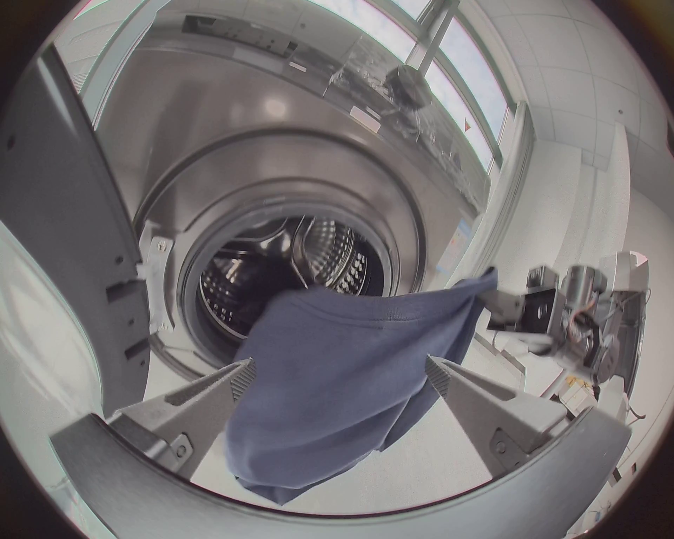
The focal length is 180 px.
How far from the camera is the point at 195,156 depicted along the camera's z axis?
0.402ft

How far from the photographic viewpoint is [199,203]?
0.477ft

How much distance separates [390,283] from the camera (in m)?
0.298

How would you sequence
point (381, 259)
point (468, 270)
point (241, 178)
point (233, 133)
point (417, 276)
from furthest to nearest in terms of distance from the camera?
1. point (468, 270)
2. point (417, 276)
3. point (381, 259)
4. point (241, 178)
5. point (233, 133)

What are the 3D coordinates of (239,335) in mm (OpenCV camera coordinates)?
(-189, 131, 317)

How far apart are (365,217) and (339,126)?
11.1 cm

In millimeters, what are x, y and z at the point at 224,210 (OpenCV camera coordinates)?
(-110, -58, 157)

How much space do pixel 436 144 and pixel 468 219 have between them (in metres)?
0.187

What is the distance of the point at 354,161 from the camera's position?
0.613 ft

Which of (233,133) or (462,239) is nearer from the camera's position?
(233,133)

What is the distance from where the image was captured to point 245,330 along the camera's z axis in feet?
1.131

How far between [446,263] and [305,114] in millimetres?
353

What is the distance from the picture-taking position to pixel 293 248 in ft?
1.651

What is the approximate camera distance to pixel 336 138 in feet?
0.536

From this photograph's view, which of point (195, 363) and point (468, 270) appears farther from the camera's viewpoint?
point (468, 270)

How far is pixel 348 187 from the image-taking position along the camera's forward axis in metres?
0.202

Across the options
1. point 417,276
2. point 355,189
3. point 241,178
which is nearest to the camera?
point 241,178

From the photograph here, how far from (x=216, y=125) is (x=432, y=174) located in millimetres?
264

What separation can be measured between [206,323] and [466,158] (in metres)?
0.500

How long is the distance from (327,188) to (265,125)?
0.297 feet

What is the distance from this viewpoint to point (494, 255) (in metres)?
1.695

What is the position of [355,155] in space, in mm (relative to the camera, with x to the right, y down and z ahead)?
(21, -127, 183)

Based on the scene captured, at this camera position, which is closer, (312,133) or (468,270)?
(312,133)
